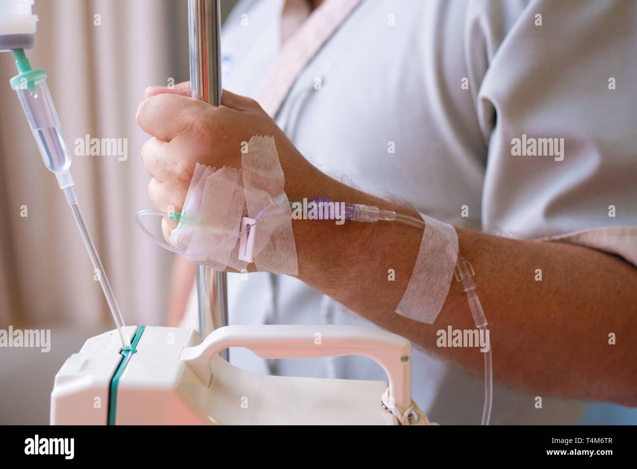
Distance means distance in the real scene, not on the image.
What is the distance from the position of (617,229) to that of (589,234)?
0.10ft

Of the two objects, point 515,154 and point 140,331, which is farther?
point 515,154

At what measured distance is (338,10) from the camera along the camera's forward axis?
0.87 meters

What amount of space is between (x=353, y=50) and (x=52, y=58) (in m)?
0.90

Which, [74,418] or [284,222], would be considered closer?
[74,418]

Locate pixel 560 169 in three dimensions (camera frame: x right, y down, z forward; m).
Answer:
(0.32, -0.08, 0.66)

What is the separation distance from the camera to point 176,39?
138 cm

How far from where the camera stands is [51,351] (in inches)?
57.2

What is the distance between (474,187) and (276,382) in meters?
0.43

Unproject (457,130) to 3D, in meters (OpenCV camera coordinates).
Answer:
(0.20, -0.15, 0.73)

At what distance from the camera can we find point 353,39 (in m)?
0.84

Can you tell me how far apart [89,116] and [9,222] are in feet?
1.23

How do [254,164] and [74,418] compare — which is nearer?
[74,418]

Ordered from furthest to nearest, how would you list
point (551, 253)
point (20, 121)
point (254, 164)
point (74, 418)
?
1. point (20, 121)
2. point (551, 253)
3. point (254, 164)
4. point (74, 418)

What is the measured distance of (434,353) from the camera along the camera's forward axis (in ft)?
2.17

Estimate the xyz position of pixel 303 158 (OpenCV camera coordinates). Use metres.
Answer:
(-0.02, -0.08, 0.53)

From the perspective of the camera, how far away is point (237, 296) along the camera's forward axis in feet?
2.90

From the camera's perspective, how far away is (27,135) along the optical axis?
1340 mm

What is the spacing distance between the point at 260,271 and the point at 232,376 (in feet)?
0.36

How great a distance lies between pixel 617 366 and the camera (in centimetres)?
63

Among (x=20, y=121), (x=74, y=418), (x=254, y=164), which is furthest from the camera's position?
(x=20, y=121)

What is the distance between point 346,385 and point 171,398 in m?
0.18

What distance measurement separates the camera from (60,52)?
130 cm
